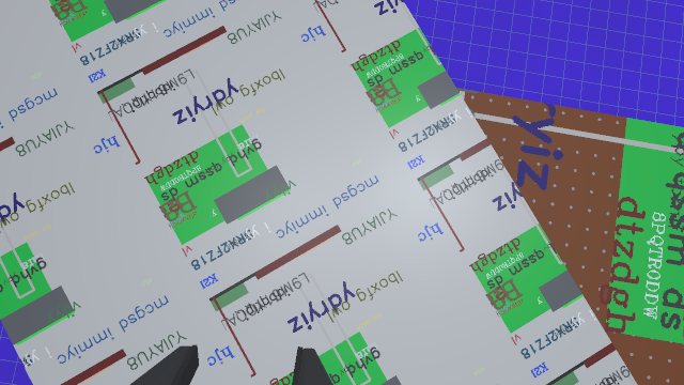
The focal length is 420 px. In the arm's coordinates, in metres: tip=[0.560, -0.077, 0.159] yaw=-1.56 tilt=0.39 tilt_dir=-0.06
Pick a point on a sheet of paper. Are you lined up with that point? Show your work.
Sheet of paper: pixel (266, 203)
Where the gripper would land: (282, 302)
Error right in the image ≈ -0.009 m
Error up in the image ≈ 0.040 m
Image right, in the arm's axes = (cos(yaw), sin(yaw)) = (cos(-1.56), sin(-1.56)) = (0.011, -1.000)
Image up, in the arm's axes = (-sin(yaw), cos(yaw)) = (1.000, 0.011)
Move = error right × image right + error up × image up = -0.009 × (0.011, -1.000) + 0.040 × (1.000, 0.011) = (0.040, 0.009) m
Target = tip + move = (0.560, -0.077) + (0.040, 0.009) = (0.600, -0.068) m
Distance to move = √(0.040² + 0.009²) = 0.041 m
Lined up (within 0.02 m)? 0.041 ≥ 0.02, so no
